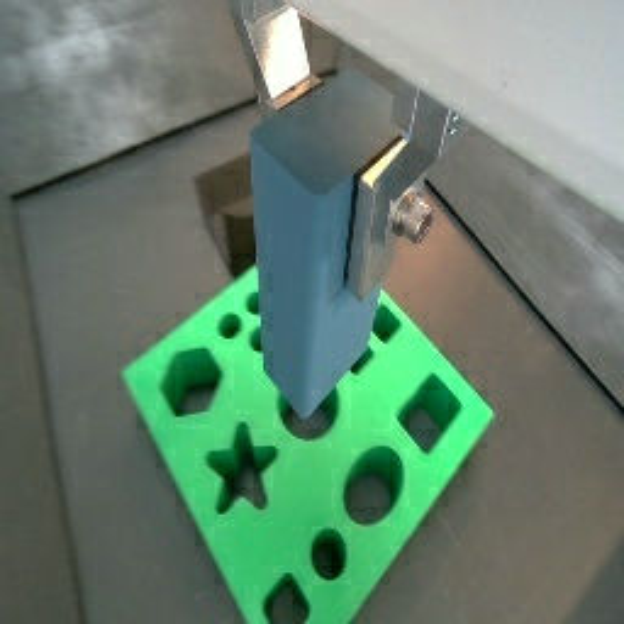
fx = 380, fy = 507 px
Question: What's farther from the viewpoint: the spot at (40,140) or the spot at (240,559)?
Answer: the spot at (40,140)

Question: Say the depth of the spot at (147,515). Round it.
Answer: around 33 cm

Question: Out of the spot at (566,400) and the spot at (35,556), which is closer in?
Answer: the spot at (35,556)

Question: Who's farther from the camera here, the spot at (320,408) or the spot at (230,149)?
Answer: the spot at (230,149)

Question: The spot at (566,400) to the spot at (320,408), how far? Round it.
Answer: around 26 cm

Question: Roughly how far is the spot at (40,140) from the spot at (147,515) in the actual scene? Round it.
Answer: around 40 cm

